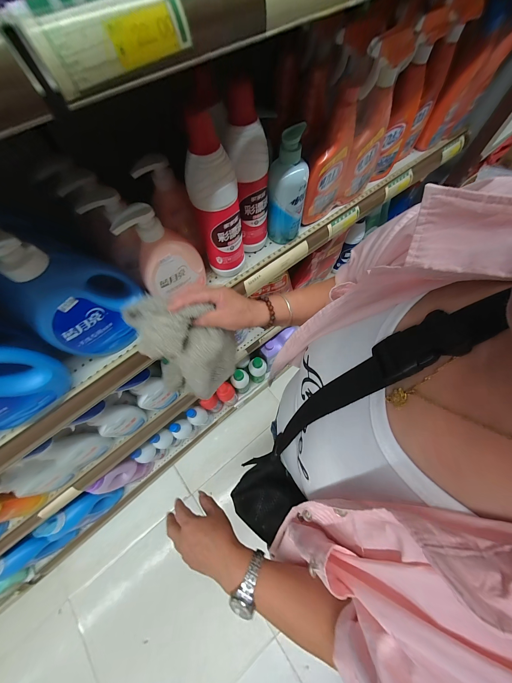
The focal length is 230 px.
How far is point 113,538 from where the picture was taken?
1042 millimetres

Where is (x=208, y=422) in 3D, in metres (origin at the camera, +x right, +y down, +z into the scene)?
(-0.207, 0.355, 1.023)

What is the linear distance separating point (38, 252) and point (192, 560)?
1.455ft

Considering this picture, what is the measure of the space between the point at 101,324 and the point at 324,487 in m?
0.372

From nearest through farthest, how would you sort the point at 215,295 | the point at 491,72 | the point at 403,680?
the point at 403,680 → the point at 215,295 → the point at 491,72

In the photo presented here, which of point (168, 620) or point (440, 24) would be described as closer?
point (440, 24)

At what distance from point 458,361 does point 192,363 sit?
0.299m

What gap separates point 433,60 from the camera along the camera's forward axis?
47.7cm

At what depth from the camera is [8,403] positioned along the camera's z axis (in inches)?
12.94

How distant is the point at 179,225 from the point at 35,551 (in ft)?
3.746

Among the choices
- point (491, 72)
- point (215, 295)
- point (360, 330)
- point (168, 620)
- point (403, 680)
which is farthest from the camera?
point (168, 620)

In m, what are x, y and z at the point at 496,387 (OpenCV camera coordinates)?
(0.141, 0.027, 0.137)

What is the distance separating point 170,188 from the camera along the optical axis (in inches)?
15.13

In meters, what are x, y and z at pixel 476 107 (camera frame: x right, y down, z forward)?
(0.626, -0.664, 0.662)

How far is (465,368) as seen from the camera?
152mm

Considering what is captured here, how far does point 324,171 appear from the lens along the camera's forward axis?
445 mm

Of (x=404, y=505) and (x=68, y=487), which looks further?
(x=68, y=487)

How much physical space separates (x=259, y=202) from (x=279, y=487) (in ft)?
1.577

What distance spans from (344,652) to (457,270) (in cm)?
34.2

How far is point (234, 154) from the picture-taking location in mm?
338

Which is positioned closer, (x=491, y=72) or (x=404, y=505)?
(x=404, y=505)

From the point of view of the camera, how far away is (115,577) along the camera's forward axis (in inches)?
39.56

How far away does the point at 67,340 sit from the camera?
34.4 cm
